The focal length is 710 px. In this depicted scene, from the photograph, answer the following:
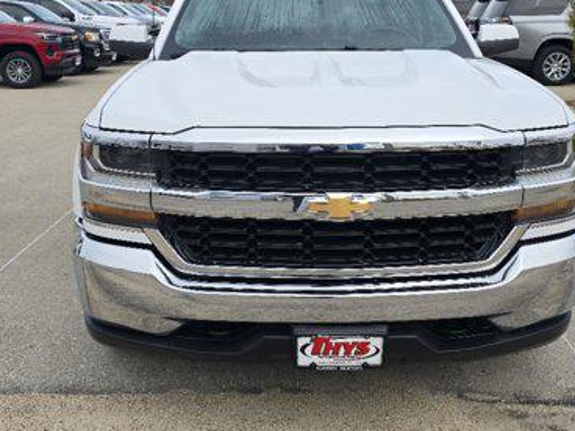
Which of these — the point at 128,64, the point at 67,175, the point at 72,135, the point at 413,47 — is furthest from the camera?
the point at 128,64

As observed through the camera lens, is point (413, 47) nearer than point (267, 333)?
No

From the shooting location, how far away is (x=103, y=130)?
2.49m

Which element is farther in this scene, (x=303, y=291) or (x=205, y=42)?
(x=205, y=42)

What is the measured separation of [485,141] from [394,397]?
1.22m

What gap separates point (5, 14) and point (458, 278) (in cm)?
1478

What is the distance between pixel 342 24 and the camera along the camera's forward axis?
3.80 meters

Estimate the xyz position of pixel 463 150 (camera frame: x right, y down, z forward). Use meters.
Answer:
(0.59, -0.22, 2.37)

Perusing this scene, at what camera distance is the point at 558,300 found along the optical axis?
2602 millimetres

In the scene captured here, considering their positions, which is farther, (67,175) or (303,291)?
(67,175)

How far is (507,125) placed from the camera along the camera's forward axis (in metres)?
2.45

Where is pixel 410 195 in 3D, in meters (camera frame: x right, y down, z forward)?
(0.41, -0.07, 2.36)

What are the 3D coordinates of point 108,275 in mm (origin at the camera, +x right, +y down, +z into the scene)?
(-631, 210, 2513)

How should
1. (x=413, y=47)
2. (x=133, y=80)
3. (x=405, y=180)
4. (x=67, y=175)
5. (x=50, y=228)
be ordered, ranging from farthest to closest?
(x=67, y=175)
(x=50, y=228)
(x=413, y=47)
(x=133, y=80)
(x=405, y=180)

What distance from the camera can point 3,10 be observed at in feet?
53.0

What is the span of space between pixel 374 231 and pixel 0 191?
4711 mm

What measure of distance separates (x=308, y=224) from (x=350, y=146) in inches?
12.3

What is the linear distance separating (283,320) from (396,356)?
419mm

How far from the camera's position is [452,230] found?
247 cm

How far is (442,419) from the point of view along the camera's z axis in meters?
2.86

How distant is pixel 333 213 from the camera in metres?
2.34

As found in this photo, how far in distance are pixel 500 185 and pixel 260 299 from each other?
919 millimetres

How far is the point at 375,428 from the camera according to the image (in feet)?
9.20
